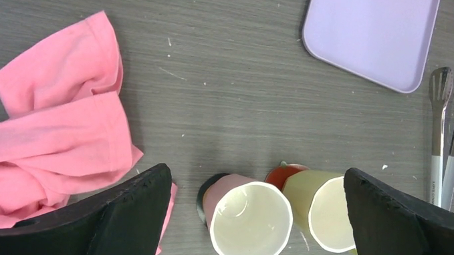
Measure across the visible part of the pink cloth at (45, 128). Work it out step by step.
True size ≈ 15.8 cm
Edge pixels: (17, 56), (71, 194)
Apparent size = √((71 - 17)² + (194 - 56)²) = 148 px
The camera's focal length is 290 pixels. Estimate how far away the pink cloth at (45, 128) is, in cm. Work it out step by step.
Distance = focal length · true size / apparent size = 290 · 15.8 / 148 = 31.0 cm
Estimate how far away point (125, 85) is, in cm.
34.9
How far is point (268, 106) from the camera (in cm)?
40.4
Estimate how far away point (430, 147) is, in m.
0.493
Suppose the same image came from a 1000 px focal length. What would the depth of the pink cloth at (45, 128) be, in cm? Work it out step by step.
Distance = focal length · true size / apparent size = 1000 · 15.8 / 148 = 106.8 cm
